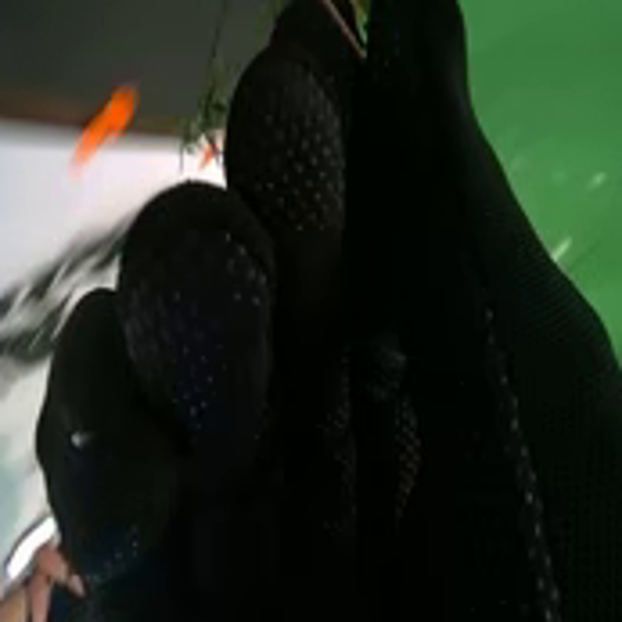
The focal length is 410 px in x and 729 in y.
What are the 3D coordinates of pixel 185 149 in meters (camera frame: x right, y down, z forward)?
(-0.076, -0.055, 0.243)

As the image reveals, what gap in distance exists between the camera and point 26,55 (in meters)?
0.128

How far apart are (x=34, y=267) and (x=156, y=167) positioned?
70 millimetres

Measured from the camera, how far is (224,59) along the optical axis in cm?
23.1

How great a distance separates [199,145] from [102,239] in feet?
0.226

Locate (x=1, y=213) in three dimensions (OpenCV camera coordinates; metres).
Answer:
(-0.119, -0.021, 0.150)

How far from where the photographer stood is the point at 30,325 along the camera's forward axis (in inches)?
7.93

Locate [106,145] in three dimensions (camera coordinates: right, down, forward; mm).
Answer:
(-93, -42, 181)

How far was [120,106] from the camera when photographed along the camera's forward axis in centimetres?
17.7

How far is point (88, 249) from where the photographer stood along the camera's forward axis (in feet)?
0.693

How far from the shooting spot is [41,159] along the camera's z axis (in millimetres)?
153

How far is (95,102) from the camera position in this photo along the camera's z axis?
0.531 ft

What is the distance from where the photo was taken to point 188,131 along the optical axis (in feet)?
0.774

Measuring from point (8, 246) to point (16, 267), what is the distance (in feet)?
0.037

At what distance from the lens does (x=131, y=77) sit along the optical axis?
17.3cm
